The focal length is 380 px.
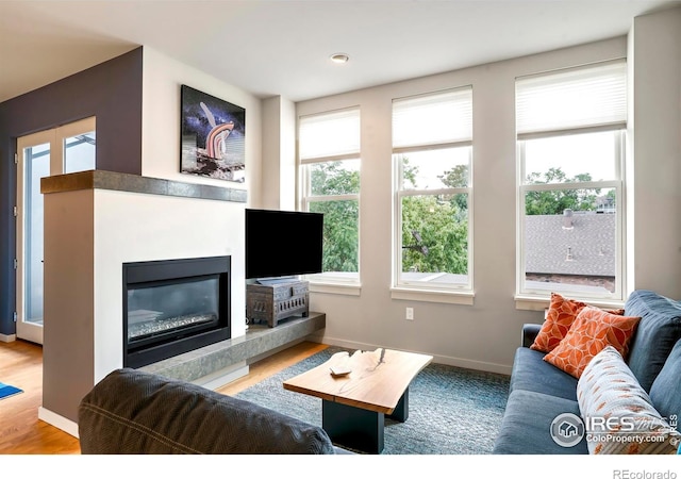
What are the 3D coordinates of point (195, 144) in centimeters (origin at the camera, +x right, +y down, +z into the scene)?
(-128, -84, 336)

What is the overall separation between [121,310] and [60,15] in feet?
6.66

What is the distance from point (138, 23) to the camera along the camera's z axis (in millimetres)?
2680

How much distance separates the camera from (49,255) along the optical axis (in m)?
2.52

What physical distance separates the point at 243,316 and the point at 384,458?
288 cm

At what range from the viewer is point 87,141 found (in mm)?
3514

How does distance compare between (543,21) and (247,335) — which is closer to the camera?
(543,21)

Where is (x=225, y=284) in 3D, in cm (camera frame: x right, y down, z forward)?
(-98, 38, 323)

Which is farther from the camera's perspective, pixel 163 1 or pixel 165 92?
pixel 165 92

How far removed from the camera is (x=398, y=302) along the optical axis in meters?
3.76

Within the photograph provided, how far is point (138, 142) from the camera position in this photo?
2.99 metres

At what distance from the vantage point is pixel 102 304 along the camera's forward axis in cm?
234

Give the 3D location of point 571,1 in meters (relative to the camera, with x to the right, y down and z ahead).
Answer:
(1.48, -1.52, 2.44)

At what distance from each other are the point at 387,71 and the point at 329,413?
2.89 metres

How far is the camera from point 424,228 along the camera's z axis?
3721mm

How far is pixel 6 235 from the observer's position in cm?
424

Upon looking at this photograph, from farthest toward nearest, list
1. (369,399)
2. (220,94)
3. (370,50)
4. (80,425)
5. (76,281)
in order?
(220,94) → (370,50) → (76,281) → (369,399) → (80,425)

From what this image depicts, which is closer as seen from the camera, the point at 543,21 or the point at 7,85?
the point at 543,21

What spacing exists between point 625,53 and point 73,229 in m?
4.06

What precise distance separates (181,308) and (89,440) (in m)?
2.30

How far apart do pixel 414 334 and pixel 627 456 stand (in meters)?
2.64

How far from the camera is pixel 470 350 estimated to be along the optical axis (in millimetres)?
3424

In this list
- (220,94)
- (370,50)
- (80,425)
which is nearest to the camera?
(80,425)
